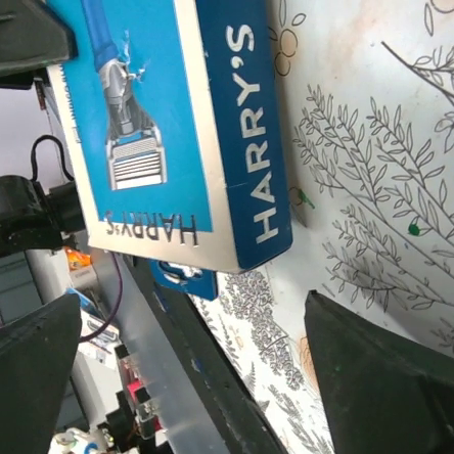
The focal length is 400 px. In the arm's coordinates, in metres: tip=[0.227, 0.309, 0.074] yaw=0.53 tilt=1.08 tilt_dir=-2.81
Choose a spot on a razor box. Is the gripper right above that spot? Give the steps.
Razor box: at (168, 104)
Where the gripper would land: (316, 252)
Gap right in the image: about -0.038 m
Gap up in the image: about 0.059 m
Image right, in the arm's axes = (cos(yaw), sin(yaw)) = (cos(0.53), sin(0.53)) = (0.863, 0.506)
Image up, in the arm's axes = (-sin(yaw), cos(yaw)) = (-0.506, 0.863)
Move = gap right * image right + gap up * image up = -0.038 * (0.863, 0.506) + 0.059 * (-0.506, 0.863) = (-0.063, 0.032) m
Target = tip + move = (0.227, 0.309) + (-0.063, 0.032) = (0.164, 0.341) m
Length of the move = sqrt((-0.063)^2 + 0.032^2) = 0.071 m
Lined up (within 0.02 m)? 0.071 >= 0.02, so no
